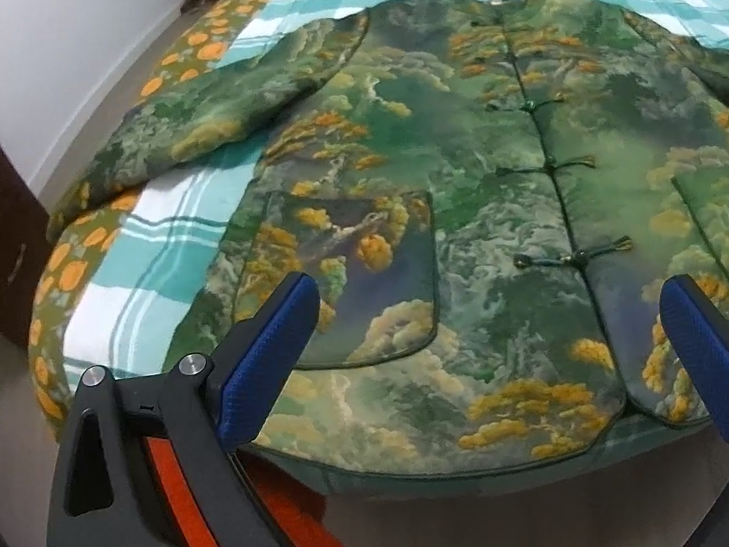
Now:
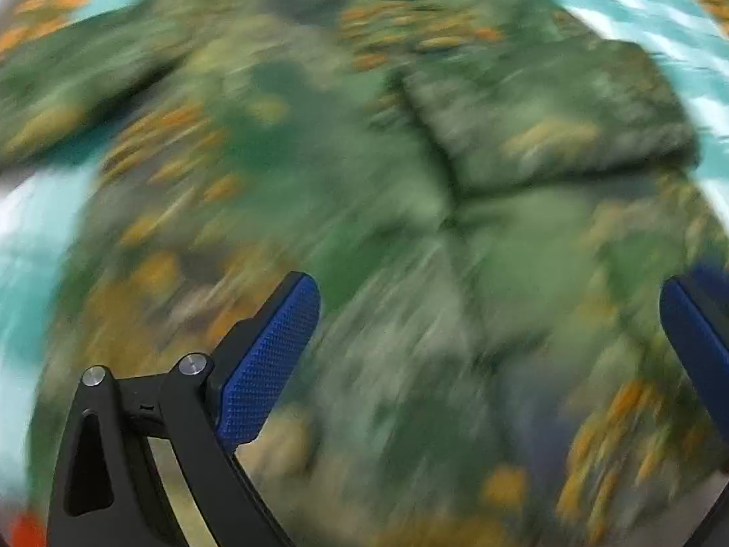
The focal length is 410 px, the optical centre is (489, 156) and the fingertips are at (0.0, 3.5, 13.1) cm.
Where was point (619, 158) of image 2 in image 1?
[689, 115]
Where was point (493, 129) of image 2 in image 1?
[580, 105]
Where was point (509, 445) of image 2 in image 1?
[598, 319]
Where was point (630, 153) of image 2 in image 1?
[699, 111]
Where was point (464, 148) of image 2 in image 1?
[557, 119]
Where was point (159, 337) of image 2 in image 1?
[313, 257]
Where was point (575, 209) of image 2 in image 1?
[653, 151]
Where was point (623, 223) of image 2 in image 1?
[695, 159]
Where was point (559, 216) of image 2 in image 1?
[639, 157]
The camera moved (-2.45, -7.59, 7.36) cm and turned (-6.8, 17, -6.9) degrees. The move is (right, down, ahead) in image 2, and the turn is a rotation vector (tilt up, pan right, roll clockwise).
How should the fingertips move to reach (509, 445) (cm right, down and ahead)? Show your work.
In image 1: (598, 319)
Lens distortion: too large to triangulate
Depth: about 17.3 cm
Right of the camera: about 1.0 cm
Down from the camera: about 15.0 cm
Offset = (right, down, depth) - fingertips = (1.0, 15.0, 17.3) - (0.0, 3.5, 13.1) = (1.0, 11.5, 4.2) cm
Is that point where the fingertips would close? no
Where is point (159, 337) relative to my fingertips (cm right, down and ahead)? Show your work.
In image 1: (313, 257)
Lens distortion: too large to triangulate
Depth: about 14.8 cm
Right of the camera: about -17.6 cm
Down from the camera: about 9.6 cm
Offset = (right, down, depth) - fingertips = (-17.6, 9.6, 14.8) - (0.0, 3.5, 13.1) = (-17.6, 6.1, 1.7) cm
Is that point where the fingertips would close? no
